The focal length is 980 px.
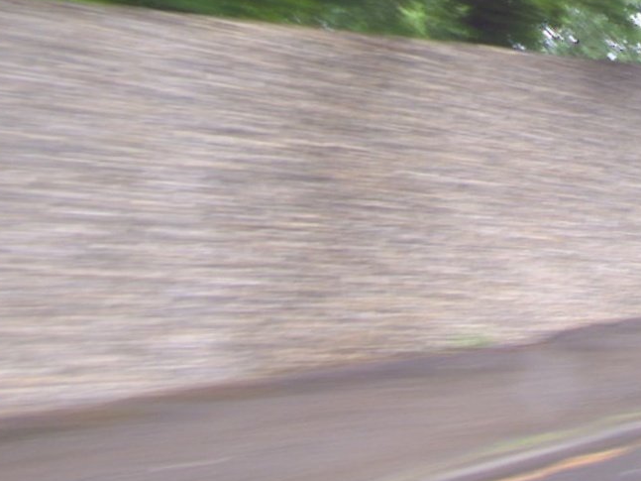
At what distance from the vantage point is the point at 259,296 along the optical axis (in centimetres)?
639

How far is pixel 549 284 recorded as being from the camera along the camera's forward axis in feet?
25.4

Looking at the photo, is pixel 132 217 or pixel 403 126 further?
pixel 403 126

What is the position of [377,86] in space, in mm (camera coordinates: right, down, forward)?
(412, -1035, 6868)

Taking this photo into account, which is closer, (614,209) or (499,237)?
(499,237)

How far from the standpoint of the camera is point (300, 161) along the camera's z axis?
6566 millimetres

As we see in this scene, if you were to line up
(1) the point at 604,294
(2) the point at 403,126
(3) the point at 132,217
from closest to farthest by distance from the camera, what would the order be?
(3) the point at 132,217, (2) the point at 403,126, (1) the point at 604,294

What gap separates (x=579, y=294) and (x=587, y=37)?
129ft

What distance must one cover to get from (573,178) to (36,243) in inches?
168

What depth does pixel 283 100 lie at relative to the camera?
651 cm

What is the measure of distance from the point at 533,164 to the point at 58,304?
3.77m

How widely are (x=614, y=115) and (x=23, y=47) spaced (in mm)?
4860

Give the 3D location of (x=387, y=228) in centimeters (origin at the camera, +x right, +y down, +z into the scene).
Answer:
(49, -8, 694)

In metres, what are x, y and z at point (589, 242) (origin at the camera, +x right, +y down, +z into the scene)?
(2.24, 0.03, 7.99)

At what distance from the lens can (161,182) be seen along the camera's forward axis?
6078 mm

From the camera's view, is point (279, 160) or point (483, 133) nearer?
point (279, 160)

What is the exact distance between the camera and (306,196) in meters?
6.58

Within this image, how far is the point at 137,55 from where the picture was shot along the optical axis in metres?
5.99

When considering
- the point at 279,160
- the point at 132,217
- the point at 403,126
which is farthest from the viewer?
the point at 403,126

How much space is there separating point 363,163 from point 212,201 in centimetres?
114

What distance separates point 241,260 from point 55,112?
1406mm

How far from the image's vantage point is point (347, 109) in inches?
266

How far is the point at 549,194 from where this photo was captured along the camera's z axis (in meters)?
7.79
